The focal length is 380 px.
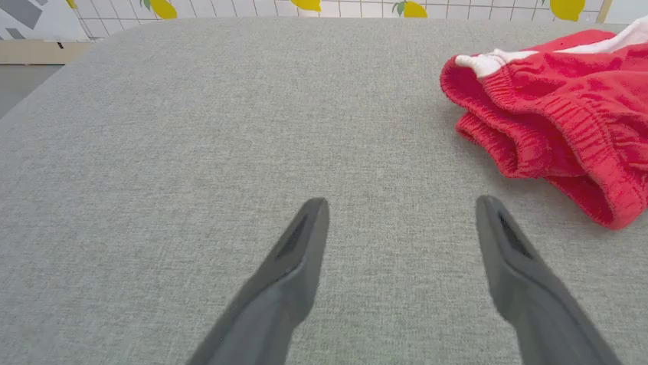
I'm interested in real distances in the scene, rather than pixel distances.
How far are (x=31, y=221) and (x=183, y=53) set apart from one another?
0.606 feet

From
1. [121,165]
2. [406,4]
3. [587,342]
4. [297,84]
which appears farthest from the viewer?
[406,4]

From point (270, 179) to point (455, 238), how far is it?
10.7cm

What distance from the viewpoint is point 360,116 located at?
24.7cm

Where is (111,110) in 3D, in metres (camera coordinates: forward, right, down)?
(0.297, -0.152, -0.052)

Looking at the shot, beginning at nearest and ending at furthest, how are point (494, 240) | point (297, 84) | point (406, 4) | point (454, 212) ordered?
1. point (494, 240)
2. point (454, 212)
3. point (297, 84)
4. point (406, 4)

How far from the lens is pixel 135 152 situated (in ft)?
0.84

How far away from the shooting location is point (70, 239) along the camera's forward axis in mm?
215

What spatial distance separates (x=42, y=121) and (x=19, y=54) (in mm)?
1109

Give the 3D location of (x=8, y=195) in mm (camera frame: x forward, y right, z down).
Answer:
(251, -188, 8)

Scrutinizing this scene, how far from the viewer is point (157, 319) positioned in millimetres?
176

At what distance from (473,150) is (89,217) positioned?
0.717 ft

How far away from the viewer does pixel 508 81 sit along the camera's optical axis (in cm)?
18.7

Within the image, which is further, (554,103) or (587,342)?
(554,103)

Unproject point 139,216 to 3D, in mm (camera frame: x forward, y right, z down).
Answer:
(217, -97, 18)

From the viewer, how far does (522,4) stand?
767 mm

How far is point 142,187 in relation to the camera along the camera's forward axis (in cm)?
23.3

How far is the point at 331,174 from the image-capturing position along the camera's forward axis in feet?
0.70

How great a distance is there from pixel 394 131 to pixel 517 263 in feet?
0.55

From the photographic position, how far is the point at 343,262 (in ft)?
0.58

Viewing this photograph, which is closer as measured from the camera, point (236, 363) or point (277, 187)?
point (236, 363)

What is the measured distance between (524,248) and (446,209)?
0.364ft

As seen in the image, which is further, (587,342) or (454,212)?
(454,212)
